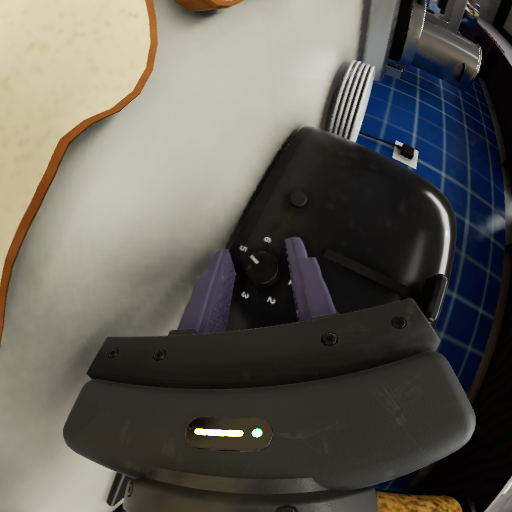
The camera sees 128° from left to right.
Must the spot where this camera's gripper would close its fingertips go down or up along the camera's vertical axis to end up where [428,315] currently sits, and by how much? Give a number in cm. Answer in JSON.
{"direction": "down", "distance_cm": 3.8}

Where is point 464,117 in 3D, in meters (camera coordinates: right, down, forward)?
(0.821, -0.545, 0.515)

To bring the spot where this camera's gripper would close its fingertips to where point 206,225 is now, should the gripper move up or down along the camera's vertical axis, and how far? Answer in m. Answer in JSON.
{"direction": "up", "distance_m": 0.019}

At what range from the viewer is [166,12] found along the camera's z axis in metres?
0.041

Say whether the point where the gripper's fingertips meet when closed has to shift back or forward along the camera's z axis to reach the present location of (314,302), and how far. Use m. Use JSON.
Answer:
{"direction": "back", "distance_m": 0.065}

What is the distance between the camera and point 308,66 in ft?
0.528

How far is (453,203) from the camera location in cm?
46.4

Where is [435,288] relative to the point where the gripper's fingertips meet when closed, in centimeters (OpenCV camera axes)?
(11.6, 2.1, -3.4)

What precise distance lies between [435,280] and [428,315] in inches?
0.97

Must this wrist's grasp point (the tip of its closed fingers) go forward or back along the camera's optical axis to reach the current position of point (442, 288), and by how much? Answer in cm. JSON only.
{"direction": "back", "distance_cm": 3.7}

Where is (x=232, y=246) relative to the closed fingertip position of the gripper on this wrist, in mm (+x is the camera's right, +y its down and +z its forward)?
(-20, -8, 20)

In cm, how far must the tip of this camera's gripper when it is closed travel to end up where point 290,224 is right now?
3.7

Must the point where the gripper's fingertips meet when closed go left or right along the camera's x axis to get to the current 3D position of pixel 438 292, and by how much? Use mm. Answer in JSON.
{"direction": "right", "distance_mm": 117}

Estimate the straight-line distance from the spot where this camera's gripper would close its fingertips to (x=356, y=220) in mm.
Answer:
80

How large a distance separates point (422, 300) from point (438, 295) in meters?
0.015

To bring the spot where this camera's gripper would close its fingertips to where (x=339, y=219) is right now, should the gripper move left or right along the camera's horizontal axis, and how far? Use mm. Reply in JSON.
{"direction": "right", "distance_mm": 61}

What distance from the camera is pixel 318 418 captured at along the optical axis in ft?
0.123

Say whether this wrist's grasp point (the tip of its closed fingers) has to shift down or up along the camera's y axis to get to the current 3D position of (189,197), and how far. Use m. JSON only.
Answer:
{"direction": "up", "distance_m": 0.030}

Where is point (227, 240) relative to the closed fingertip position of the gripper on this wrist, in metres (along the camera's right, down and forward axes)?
(-0.025, -0.013, 0.028)
